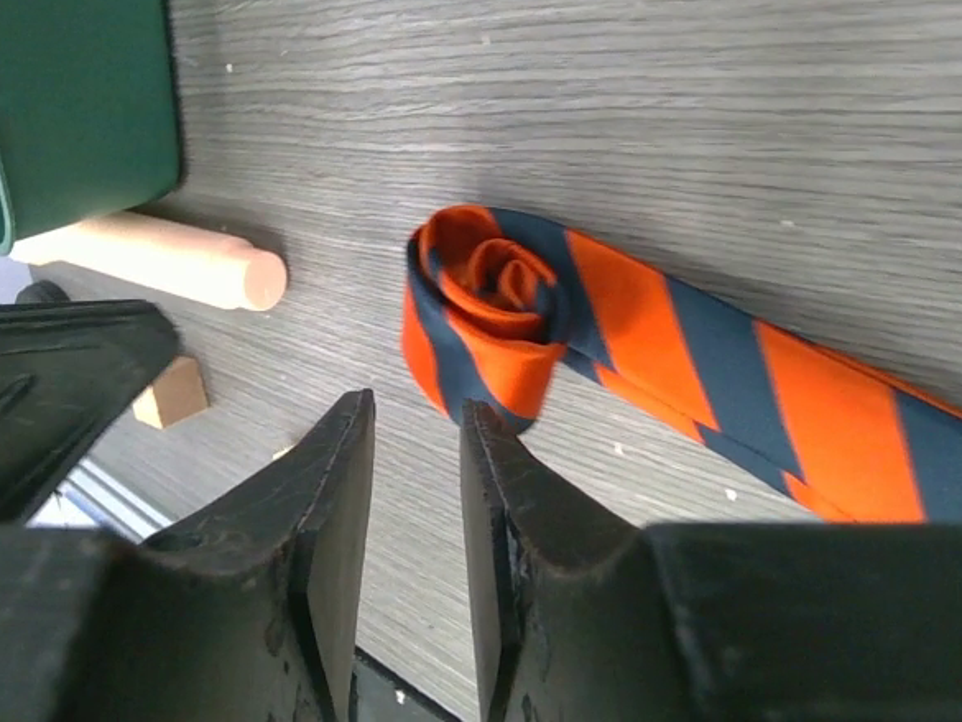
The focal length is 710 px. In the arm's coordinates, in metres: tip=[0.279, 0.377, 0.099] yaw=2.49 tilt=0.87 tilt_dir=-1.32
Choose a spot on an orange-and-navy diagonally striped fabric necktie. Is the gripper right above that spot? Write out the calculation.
Orange-and-navy diagonally striped fabric necktie: pixel (531, 298)
Where the gripper would land: (529, 350)
Offset right in the image ≈ -0.012 m
Offset up in the image ≈ 0.006 m
Image right, in the arm's axes = (cos(yaw), sin(yaw)) = (cos(2.49), sin(2.49)) = (-0.795, 0.606)
Image up, in the arm's axes = (-sin(yaw), cos(yaw)) = (-0.606, -0.795)
Move = offset right × image right + offset up × image up = -0.012 × (-0.795, 0.606) + 0.006 × (-0.606, -0.795) = (0.006, -0.012) m
Target = tip + move = (0.279, 0.377) + (0.006, -0.012) = (0.285, 0.365) m
Distance to move = √(0.006² + (-0.012)²) = 0.013 m
Lined up (within 0.02 m)? 0.013 < 0.02, so yes
